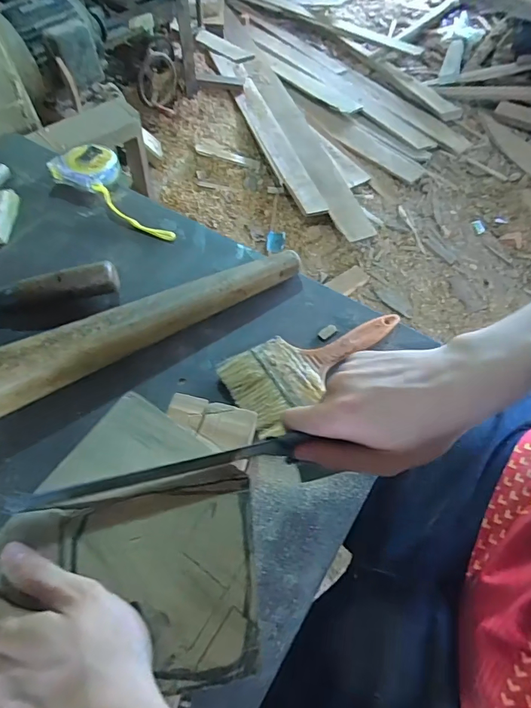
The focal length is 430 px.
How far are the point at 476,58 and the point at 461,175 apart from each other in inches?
35.24

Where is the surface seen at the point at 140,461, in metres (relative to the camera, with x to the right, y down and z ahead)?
(-0.088, 0.076, 0.307)

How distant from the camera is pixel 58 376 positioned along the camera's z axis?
0.380 m

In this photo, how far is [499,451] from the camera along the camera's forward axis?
401 millimetres

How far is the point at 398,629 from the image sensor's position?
344mm

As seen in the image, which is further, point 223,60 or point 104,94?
point 223,60

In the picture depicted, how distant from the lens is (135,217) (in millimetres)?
527

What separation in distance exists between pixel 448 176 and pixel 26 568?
2.066m

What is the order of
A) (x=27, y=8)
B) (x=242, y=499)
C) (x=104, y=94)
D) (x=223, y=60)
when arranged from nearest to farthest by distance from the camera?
(x=242, y=499)
(x=27, y=8)
(x=104, y=94)
(x=223, y=60)

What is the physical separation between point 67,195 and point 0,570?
0.446 meters

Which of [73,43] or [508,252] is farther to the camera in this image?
[508,252]

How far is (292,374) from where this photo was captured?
40.2 centimetres

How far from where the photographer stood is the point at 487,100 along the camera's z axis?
2027 mm

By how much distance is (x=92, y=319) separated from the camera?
1.300 feet

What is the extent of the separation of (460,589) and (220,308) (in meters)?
0.323

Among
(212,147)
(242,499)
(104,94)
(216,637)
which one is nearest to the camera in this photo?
(216,637)

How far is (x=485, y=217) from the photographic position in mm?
1725

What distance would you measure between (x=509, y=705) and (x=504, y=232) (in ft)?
5.659

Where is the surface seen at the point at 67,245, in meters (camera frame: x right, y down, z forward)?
(-0.228, -0.125, 0.501)

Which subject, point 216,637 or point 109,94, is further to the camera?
point 109,94

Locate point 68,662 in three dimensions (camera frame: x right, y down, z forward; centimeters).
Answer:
(-9.8, 15.3, 21.5)

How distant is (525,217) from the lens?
1667mm

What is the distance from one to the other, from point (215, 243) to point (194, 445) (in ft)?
0.920
